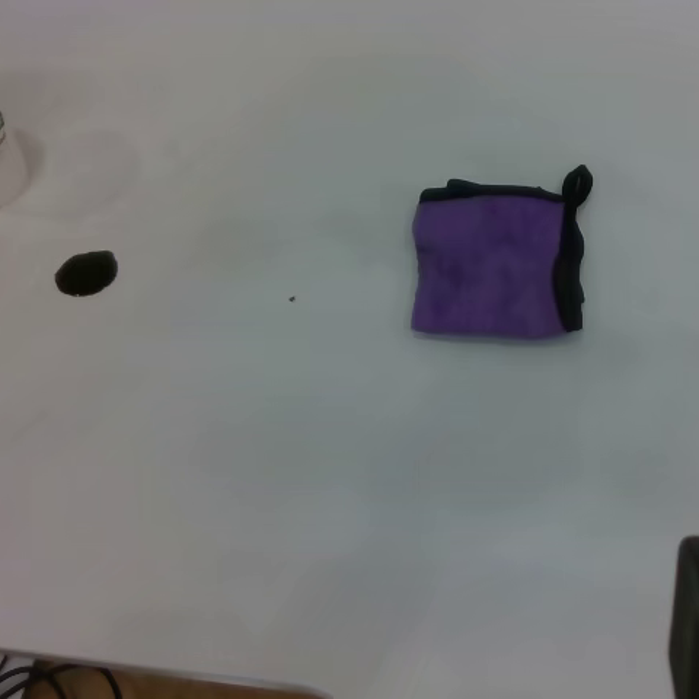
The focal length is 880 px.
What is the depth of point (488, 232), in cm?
59.2
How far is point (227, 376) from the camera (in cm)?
56.8
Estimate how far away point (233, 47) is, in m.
0.735
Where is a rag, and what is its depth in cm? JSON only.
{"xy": [492, 264], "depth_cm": 58.2}
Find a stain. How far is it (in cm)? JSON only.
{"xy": [88, 273], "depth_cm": 62.3}
